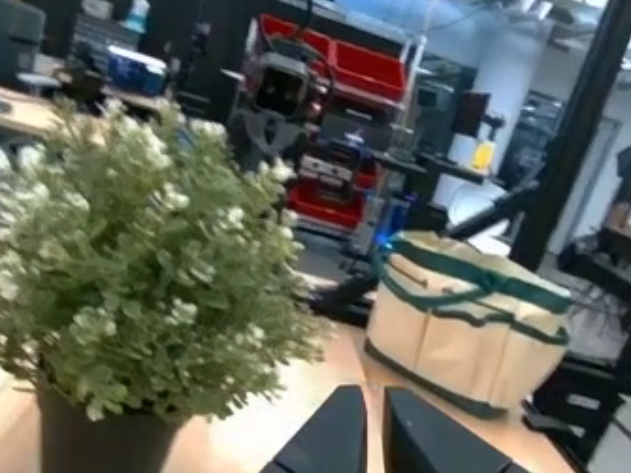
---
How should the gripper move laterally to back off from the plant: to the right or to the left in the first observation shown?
right

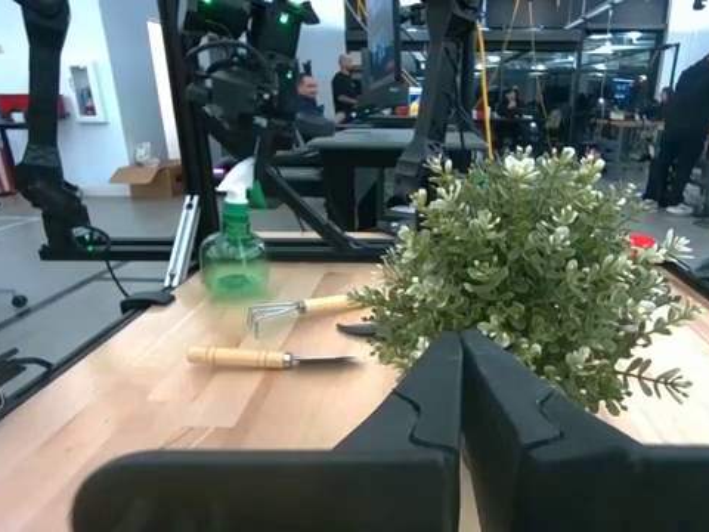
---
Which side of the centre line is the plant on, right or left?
right

